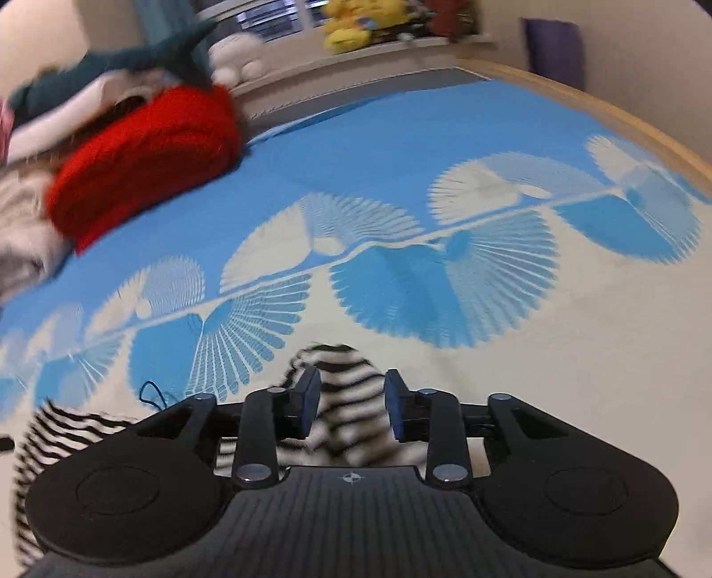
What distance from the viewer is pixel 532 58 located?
796 mm

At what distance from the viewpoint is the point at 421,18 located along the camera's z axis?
0.945 meters

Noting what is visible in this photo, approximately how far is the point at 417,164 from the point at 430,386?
1.276 ft

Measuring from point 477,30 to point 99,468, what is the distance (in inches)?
57.63

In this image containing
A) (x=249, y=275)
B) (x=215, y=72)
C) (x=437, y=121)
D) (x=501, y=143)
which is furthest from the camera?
(x=215, y=72)

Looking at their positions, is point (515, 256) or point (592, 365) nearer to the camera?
point (592, 365)

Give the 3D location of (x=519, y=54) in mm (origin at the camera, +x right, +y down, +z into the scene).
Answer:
(593, -885, 853)

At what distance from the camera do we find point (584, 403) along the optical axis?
205 millimetres

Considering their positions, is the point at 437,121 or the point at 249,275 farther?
the point at 437,121

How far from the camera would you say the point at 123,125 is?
58.5 cm

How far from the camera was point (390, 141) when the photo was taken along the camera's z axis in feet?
1.975

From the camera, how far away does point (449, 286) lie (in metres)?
0.323

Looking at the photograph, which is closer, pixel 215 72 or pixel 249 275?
pixel 249 275

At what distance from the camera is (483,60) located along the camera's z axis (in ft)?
3.077

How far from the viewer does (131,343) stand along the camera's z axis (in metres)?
0.393

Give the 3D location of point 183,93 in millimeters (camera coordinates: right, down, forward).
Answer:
(-459, -549, 678)

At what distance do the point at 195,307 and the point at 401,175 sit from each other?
362 mm

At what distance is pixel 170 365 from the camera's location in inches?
13.64

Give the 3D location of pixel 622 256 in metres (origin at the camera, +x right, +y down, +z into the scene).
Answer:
(0.299, -0.048, 0.284)

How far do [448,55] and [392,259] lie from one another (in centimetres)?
111.4

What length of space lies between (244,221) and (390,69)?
0.919m

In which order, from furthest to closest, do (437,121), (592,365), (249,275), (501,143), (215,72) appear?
(215,72) → (437,121) → (501,143) → (249,275) → (592,365)

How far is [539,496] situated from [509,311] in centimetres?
26.3
